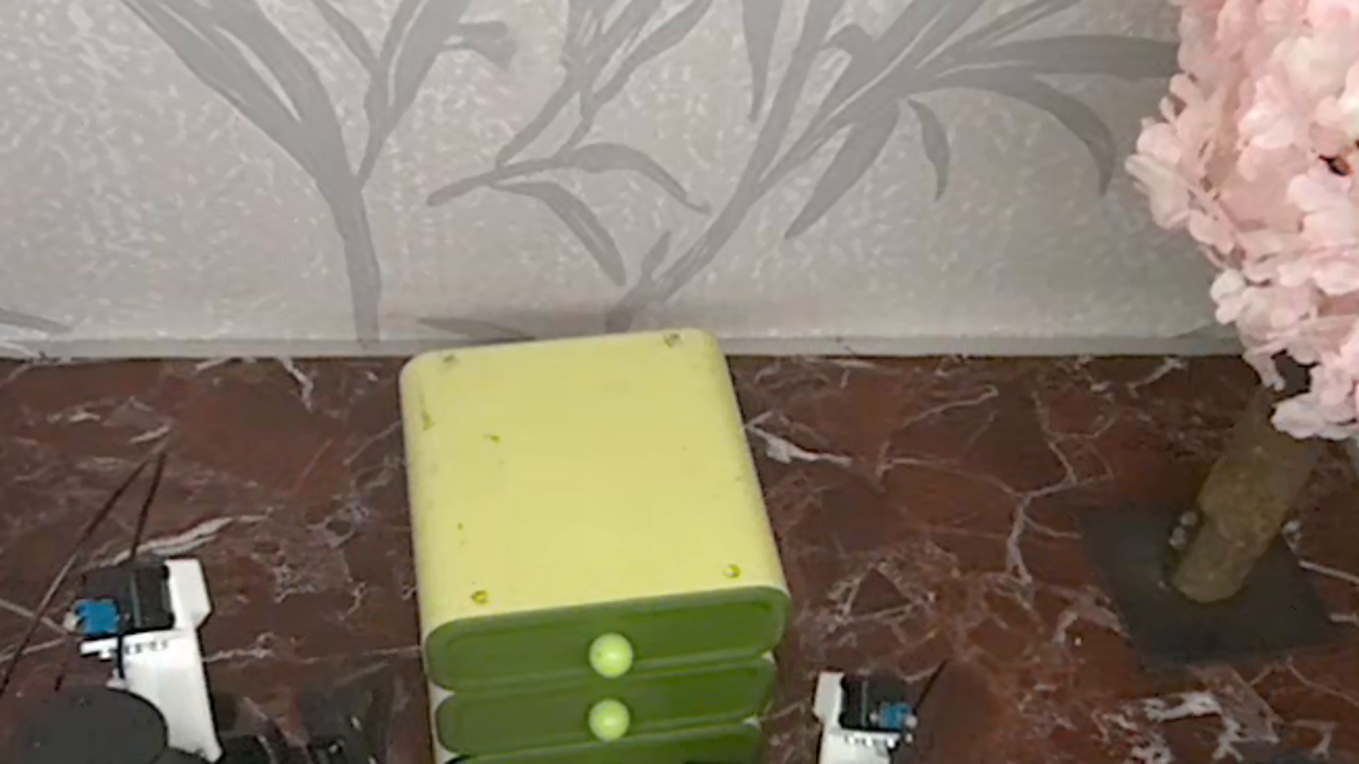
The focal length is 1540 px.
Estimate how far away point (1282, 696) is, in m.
1.034
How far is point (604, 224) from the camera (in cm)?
118.8
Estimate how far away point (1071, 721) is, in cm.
102.0
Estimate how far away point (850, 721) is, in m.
0.862
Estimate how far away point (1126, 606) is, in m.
1.075
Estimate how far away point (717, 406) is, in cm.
90.9
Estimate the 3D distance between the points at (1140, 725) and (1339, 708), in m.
0.138
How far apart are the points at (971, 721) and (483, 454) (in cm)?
39.4
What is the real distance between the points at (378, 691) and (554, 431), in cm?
22.1
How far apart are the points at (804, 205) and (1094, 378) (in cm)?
27.7
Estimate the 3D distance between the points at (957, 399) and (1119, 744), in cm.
31.6
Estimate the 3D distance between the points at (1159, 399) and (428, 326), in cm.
58.5
